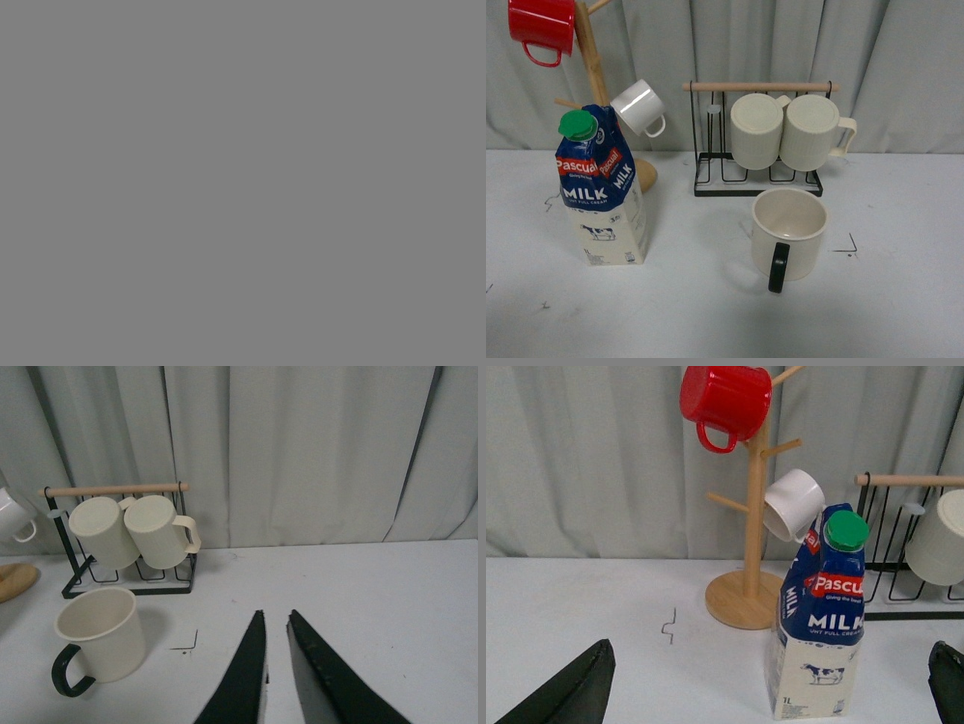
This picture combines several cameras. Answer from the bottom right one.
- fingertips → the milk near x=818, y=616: 21.5 centimeters
